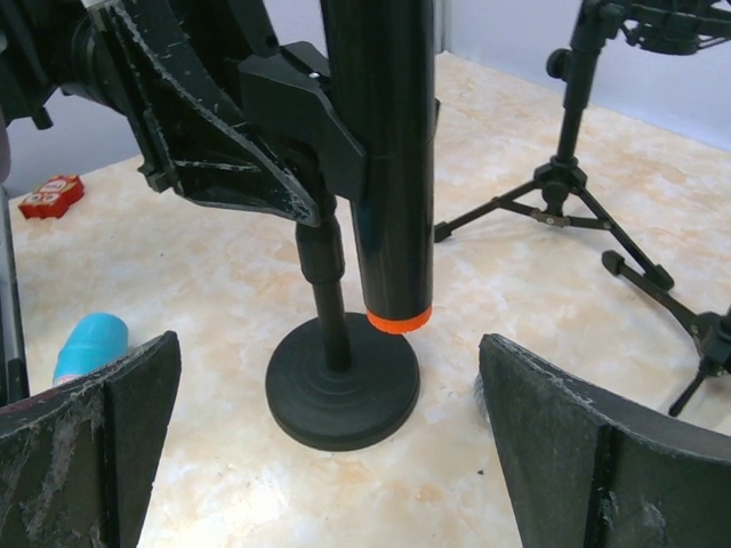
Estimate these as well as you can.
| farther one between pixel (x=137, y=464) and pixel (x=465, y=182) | pixel (x=465, y=182) |
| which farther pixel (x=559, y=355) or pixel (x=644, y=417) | pixel (x=559, y=355) |
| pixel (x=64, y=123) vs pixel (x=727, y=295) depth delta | 0.242 m |
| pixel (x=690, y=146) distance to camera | 0.561 m |
